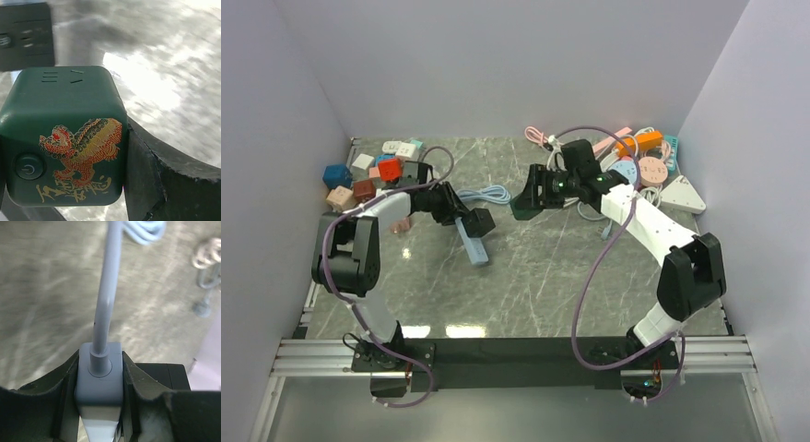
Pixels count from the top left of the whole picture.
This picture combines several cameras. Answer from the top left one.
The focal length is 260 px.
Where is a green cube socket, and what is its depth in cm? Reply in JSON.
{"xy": [61, 128], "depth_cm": 10.7}
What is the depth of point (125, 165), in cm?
12.1
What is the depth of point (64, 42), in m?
0.371
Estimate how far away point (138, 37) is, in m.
0.303
